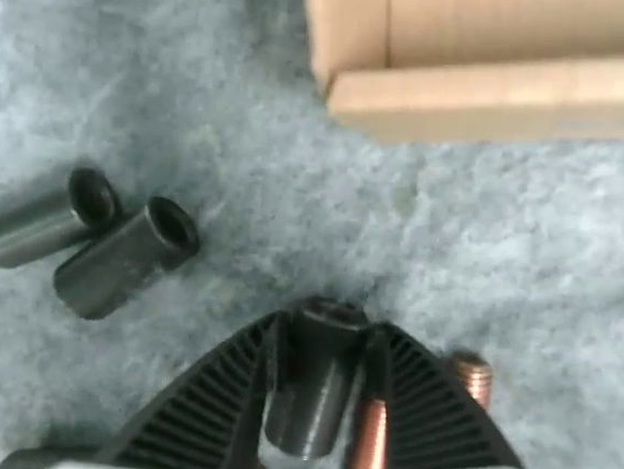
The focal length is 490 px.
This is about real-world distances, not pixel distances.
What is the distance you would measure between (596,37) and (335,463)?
0.105 m

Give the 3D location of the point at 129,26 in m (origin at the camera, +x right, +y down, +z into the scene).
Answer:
(-0.040, -0.046, 0.110)

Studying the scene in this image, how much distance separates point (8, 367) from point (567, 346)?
0.455ft

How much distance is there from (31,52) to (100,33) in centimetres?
2.0

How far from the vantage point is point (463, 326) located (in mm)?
99

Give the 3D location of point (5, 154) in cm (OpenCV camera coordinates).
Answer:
(-7.6, -2.0, 12.5)

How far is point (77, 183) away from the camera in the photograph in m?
0.112

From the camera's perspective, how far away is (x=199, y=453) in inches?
3.34

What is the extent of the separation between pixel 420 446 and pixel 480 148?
0.055 metres

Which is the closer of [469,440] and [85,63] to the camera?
[469,440]

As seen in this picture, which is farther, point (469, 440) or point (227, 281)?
point (227, 281)

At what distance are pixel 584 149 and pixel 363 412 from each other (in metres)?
0.071

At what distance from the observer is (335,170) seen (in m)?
0.102

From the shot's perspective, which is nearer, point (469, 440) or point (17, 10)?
point (469, 440)

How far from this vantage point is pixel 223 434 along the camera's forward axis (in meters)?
0.088

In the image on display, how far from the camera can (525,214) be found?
3.65 inches

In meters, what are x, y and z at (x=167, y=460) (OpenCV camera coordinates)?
(-0.024, 0.037, 0.081)

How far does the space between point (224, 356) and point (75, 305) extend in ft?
0.123

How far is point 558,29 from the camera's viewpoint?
8.8cm

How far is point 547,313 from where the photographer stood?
0.094 m

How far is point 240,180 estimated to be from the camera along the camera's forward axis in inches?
4.25
